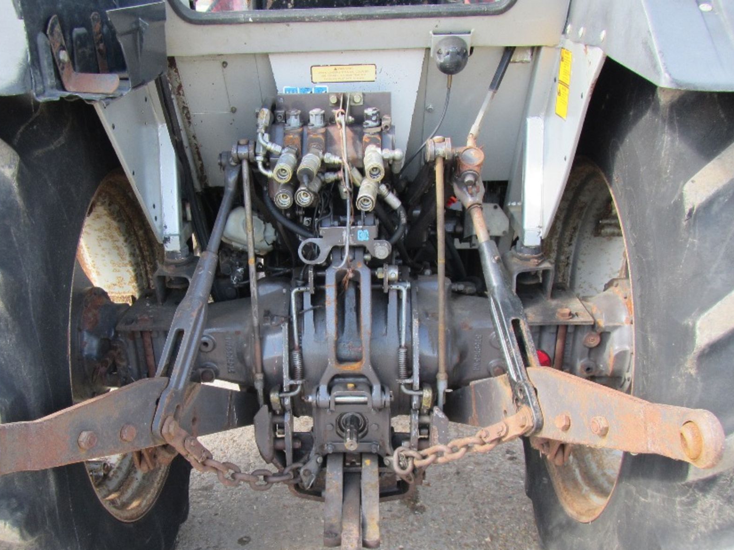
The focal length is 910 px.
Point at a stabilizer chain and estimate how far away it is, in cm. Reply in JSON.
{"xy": [223, 466], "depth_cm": 193.5}
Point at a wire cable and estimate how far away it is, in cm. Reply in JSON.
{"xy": [438, 123], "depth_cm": 226.9}
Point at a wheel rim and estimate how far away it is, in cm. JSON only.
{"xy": [593, 284], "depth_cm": 256.5}
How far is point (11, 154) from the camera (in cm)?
173.4
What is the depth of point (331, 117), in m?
2.186
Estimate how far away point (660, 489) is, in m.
1.730
